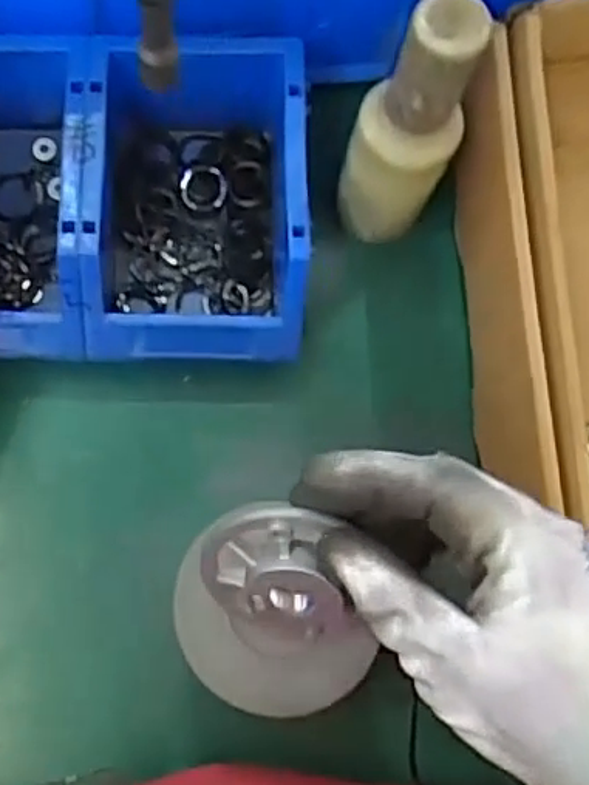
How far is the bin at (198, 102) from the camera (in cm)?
44.6
